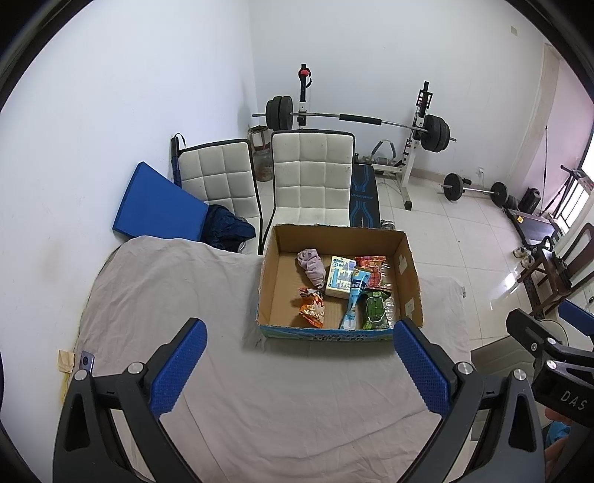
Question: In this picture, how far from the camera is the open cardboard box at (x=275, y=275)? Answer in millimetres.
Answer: Approximately 565 mm

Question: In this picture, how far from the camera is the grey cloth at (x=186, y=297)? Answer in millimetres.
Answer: Approximately 543 mm

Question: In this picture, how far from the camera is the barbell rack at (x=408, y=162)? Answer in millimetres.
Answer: Approximately 1788 mm

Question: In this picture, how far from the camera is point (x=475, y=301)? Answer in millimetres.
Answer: Approximately 1250 mm

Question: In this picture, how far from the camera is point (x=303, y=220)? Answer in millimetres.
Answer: Approximately 1144 mm

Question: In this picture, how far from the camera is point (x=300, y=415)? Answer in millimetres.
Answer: Approximately 377 mm

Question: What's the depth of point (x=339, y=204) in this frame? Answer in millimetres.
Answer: Approximately 1165 mm

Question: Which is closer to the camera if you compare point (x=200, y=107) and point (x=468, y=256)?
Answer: Point (x=200, y=107)

